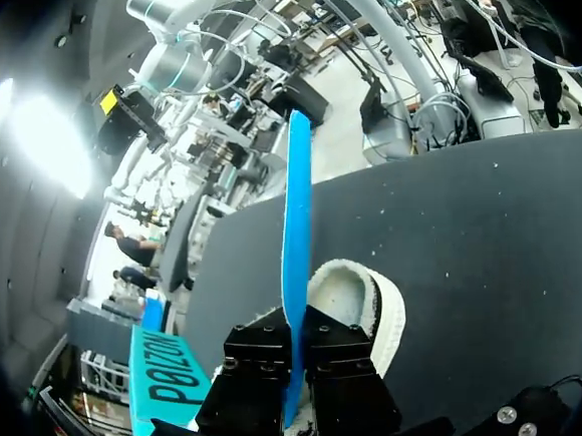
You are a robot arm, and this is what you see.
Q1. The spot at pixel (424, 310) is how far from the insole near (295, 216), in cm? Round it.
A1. About 12 cm

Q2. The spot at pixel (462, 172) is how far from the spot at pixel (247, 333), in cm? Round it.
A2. About 21 cm

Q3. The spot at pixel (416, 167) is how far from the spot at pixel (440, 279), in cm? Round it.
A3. About 11 cm

